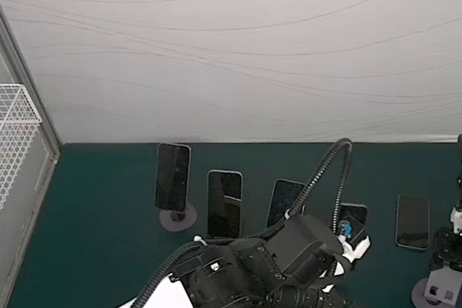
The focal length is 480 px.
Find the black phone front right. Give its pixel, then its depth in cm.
(413, 212), 110.3 cm
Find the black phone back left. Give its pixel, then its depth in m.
(174, 194), 1.028 m
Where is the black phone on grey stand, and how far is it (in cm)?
(290, 192), 97.4 cm
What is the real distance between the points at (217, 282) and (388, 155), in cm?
87.7
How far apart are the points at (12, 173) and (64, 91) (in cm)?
44.5
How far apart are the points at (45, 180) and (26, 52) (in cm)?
32.3
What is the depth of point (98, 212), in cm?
110.9
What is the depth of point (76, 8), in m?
0.988
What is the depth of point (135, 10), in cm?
98.3
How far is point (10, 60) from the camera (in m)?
1.032
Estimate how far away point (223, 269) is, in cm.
46.6
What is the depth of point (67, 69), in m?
1.082
